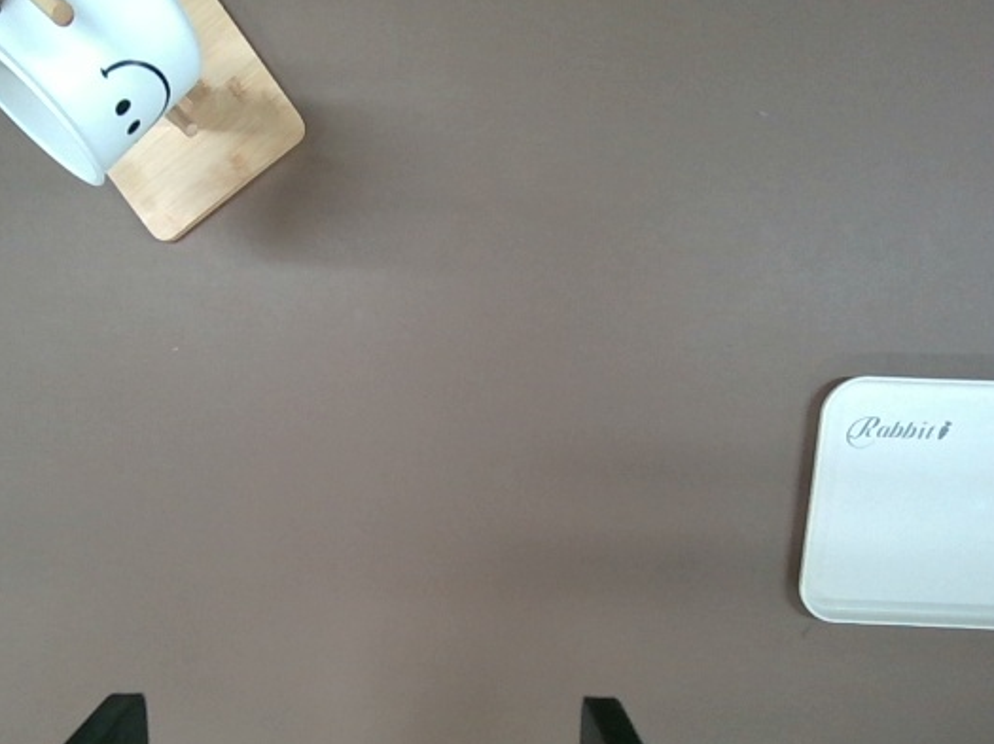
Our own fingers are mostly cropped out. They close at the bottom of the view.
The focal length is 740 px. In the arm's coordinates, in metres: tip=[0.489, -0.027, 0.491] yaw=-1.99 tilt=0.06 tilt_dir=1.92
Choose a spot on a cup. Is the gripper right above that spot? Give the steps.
Cup: at (88, 82)
Going straight down, the gripper lands at: (425, 455)
Error right in the image ~ -0.148 m
Error up in the image ~ 0.217 m
Image right, in the arm's axes = (cos(yaw), sin(yaw)) = (cos(-1.99), sin(-1.99)) = (-0.407, -0.913)
Image up, in the arm's axes = (-sin(yaw), cos(yaw)) = (0.913, -0.407)
Move = error right * image right + error up * image up = -0.148 * (-0.407, -0.913) + 0.217 * (0.913, -0.407) = (0.258, 0.047) m
Goal = tip + move = (0.489, -0.027) + (0.258, 0.047) = (0.747, 0.020) m
Length of the move = sqrt(0.258**2 + 0.047**2) = 0.262 m
Lined up (within 0.02 m)? 0.262 >= 0.02, so no
